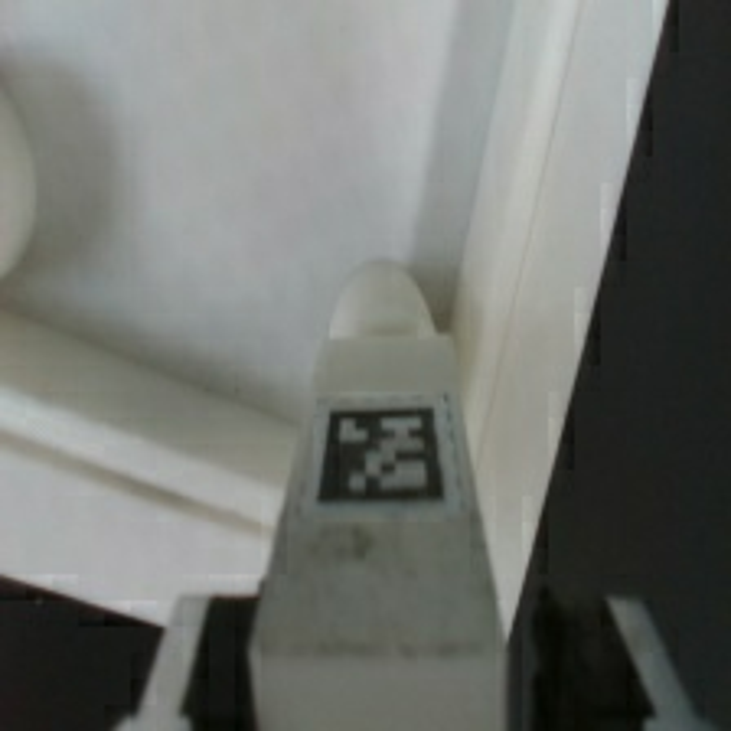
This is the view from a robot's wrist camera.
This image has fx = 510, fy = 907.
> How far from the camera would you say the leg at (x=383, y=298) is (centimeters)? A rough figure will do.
Roughly 13 centimeters
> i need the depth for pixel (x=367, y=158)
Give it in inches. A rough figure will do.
Roughly 6 inches
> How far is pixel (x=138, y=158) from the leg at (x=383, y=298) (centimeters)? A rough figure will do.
Roughly 7 centimeters
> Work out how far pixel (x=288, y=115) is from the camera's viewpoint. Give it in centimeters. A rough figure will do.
Roughly 14 centimeters
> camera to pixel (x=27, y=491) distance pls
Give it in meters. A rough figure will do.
Roughly 0.13 meters
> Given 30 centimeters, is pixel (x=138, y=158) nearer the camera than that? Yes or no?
Yes
